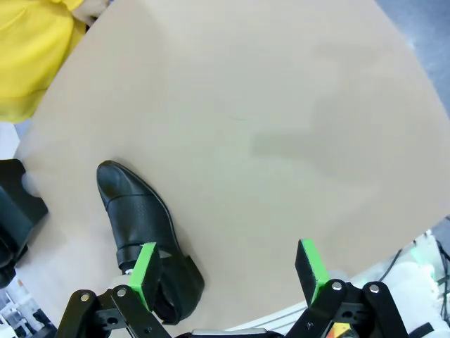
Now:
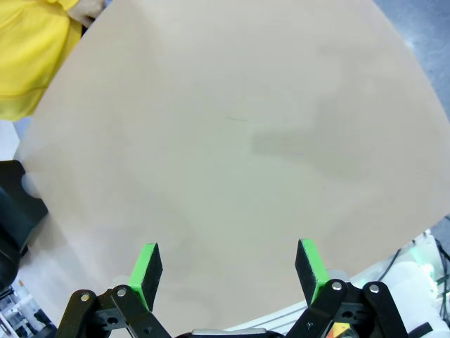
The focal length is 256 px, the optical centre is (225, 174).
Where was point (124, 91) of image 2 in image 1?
[126, 90]
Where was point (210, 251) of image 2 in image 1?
[211, 251]
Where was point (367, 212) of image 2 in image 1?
[368, 212]
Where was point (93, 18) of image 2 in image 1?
[96, 18]
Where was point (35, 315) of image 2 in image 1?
[34, 314]
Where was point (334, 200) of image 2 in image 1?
[335, 200]
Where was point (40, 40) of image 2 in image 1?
[41, 39]
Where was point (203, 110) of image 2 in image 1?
[205, 109]
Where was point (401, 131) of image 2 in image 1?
[402, 131]
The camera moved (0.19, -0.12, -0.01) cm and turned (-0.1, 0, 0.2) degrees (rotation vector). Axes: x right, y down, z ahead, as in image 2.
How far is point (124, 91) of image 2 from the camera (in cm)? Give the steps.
Same point in image 1: (126, 90)
Lens distortion: too large to triangulate
Estimated depth ≈ 37.0 cm
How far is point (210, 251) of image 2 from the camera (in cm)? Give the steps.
Same point in image 1: (211, 251)
Lens distortion: small
With the camera's turn undone = (211, 251) rotated by (0.1, 0, -0.2) degrees = (211, 251)
Parallax in x = 211 − 210 = 1 px, too small to triangulate
Estimated depth ≈ 39.8 cm
